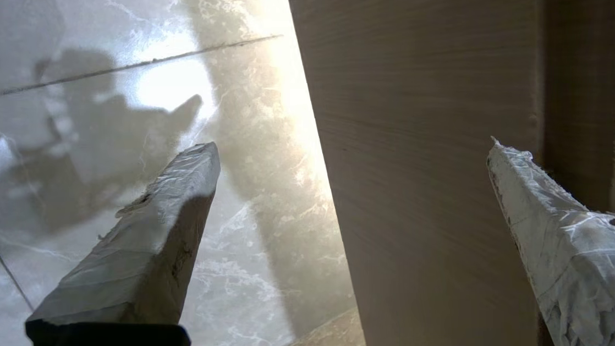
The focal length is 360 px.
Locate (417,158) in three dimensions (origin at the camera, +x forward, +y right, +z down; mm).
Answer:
(270, 86, -12)

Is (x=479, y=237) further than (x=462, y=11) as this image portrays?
Yes

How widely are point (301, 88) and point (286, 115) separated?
54 millimetres

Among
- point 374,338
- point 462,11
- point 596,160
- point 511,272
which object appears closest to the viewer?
point 596,160

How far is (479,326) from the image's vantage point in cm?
26.8

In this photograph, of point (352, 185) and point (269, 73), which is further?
point (269, 73)

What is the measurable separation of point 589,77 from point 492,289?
0.158 meters

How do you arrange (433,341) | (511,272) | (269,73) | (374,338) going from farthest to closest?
(269,73)
(374,338)
(433,341)
(511,272)

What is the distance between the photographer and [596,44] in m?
0.139

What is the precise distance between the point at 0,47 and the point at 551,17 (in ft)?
1.930

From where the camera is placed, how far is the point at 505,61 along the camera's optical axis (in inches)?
6.93

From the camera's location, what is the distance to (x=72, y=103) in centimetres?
50.1

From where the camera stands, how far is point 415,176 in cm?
28.0

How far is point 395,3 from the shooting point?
0.234 m

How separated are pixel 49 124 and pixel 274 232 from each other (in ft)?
1.261

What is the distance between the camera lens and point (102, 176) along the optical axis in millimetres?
535

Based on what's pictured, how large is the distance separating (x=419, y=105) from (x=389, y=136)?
51 mm

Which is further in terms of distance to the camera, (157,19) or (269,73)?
(269,73)

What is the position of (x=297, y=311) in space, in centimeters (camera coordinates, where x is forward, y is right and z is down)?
(73.5, -1.9, 28.9)

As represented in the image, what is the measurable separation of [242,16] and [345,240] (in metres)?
0.385

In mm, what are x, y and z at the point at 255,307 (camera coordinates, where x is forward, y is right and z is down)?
(692, -101, 263)

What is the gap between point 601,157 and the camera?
0.151 metres

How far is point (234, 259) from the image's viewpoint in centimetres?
65.1
